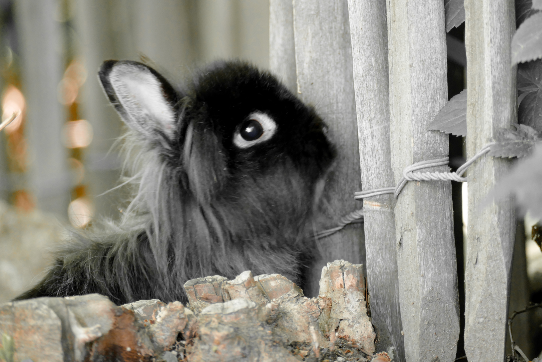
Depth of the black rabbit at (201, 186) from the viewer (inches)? 16.6 in
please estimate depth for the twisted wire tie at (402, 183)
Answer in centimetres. 36.1 cm
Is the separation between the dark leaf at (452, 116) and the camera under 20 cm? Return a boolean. false
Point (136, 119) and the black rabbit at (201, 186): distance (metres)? 0.063 m
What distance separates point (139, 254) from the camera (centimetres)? 42.8 cm
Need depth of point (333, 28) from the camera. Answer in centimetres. 45.4 cm
